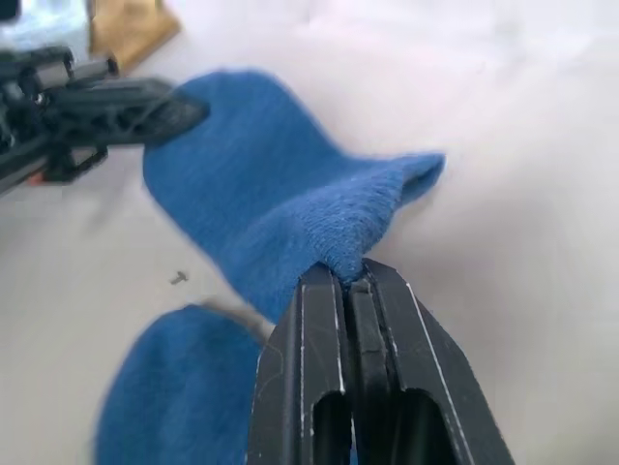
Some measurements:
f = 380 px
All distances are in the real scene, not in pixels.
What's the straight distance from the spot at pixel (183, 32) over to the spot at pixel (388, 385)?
Around 347 mm

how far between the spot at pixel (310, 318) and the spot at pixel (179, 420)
Around 96 mm

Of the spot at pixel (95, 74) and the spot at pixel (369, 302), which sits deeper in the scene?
The spot at pixel (95, 74)

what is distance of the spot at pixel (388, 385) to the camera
Around 60 mm

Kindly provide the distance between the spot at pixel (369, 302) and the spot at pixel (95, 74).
Around 194 mm

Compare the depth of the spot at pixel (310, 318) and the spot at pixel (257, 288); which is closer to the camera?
The spot at pixel (310, 318)

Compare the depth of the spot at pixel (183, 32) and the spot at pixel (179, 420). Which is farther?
The spot at pixel (183, 32)

